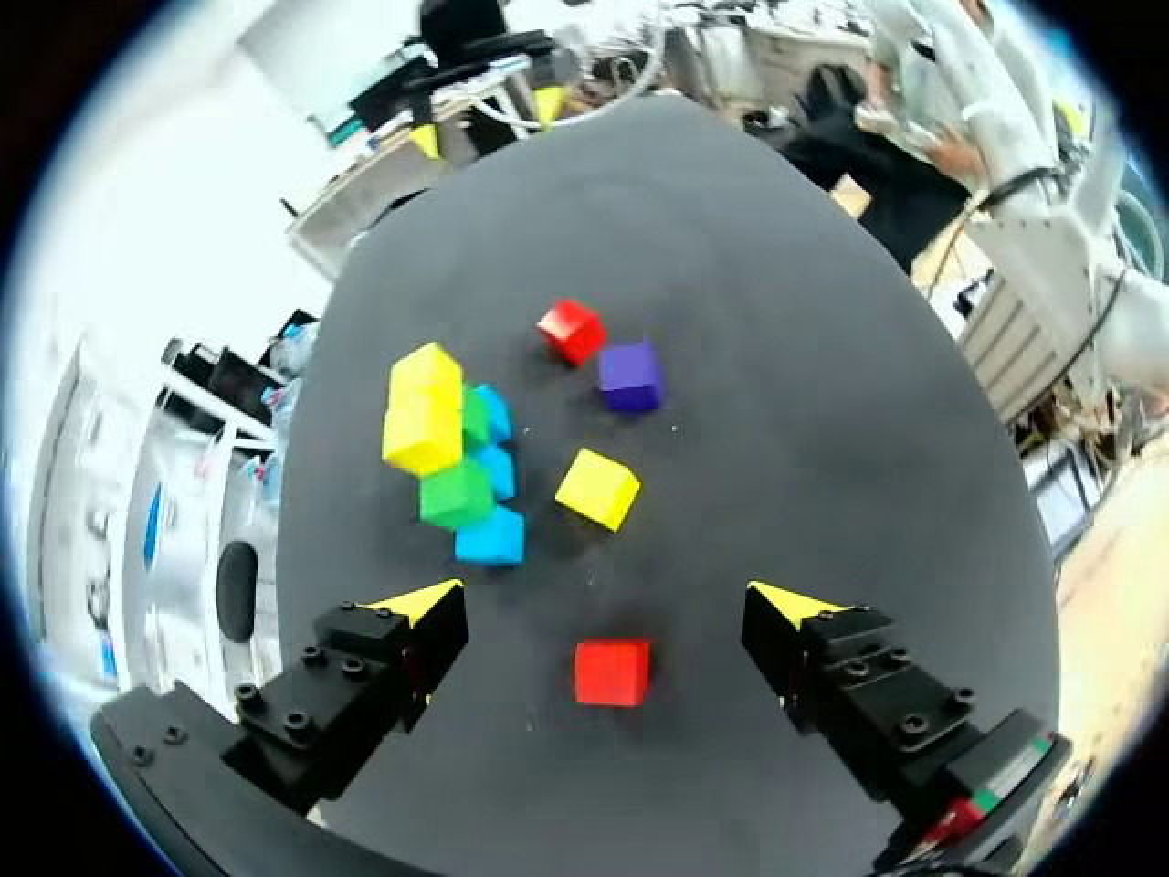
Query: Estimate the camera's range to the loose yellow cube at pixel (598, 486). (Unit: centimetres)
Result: It's 19.9 cm away.
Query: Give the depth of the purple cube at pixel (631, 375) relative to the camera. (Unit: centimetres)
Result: Close to 21.8 cm.
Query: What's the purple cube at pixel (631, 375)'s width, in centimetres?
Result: Around 3.5 cm across.
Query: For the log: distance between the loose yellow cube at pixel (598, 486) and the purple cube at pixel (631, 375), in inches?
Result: Best guess: 2.6 in.
